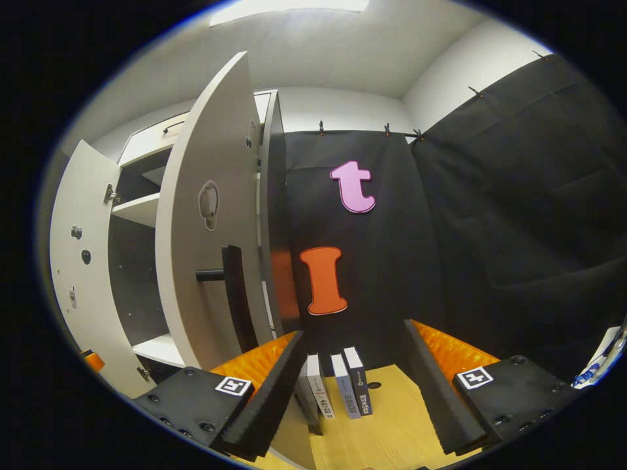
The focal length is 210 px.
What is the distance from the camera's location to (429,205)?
2.795 ft

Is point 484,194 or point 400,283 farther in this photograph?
point 400,283

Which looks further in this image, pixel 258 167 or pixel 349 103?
pixel 349 103

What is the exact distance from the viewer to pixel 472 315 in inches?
24.01

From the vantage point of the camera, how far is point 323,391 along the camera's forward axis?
0.44 meters

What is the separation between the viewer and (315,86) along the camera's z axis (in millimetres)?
1577

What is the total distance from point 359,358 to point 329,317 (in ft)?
1.01

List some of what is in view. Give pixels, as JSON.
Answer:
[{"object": "wooden floor", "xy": [385, 431]}]

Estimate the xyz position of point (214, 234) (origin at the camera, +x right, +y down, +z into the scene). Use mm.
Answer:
(-97, -2, 189)

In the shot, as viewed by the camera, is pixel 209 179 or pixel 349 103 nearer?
pixel 209 179

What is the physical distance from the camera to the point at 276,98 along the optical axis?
450 mm

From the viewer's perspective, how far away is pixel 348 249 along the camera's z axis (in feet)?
2.77

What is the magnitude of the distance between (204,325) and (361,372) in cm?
49.2

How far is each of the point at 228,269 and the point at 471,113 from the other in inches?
38.98

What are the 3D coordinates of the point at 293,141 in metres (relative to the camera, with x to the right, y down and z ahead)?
(-0.113, -0.519, 0.939)

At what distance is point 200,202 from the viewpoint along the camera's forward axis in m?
0.16

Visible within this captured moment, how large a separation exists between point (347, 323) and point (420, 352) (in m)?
0.78

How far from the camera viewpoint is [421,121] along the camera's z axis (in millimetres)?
1378
